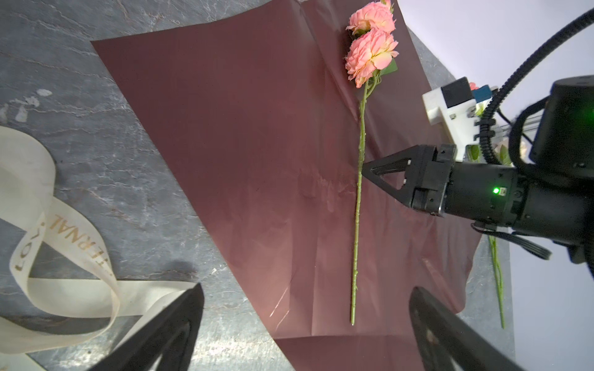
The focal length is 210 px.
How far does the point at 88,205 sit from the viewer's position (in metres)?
0.167

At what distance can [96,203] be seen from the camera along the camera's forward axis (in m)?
0.169

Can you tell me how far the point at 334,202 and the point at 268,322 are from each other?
158mm

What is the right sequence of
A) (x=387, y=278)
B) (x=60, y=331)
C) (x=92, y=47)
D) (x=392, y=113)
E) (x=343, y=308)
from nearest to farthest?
(x=60, y=331)
(x=92, y=47)
(x=343, y=308)
(x=387, y=278)
(x=392, y=113)

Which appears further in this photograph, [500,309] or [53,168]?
[500,309]

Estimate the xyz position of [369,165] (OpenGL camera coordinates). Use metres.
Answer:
(0.092, 0.021, -0.280)

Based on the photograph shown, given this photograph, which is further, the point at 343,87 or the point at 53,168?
the point at 343,87

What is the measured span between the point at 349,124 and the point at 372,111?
61 millimetres

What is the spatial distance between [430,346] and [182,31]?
1.000 ft

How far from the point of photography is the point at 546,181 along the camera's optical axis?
174 millimetres

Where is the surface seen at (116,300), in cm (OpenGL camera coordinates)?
(-13.6, -8.1, -15.4)

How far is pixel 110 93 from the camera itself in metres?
0.183

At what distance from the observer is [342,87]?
1.079ft

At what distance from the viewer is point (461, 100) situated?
0.233 m

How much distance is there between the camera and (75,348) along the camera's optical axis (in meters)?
0.151

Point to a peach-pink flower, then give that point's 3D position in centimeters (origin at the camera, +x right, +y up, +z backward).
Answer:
(370, 57), at (10.0, 16.7, -29.9)

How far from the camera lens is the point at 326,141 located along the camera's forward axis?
0.300 metres

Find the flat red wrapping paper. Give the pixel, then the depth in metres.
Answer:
[240, 129], 0.238 metres

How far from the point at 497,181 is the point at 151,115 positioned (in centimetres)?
32.9
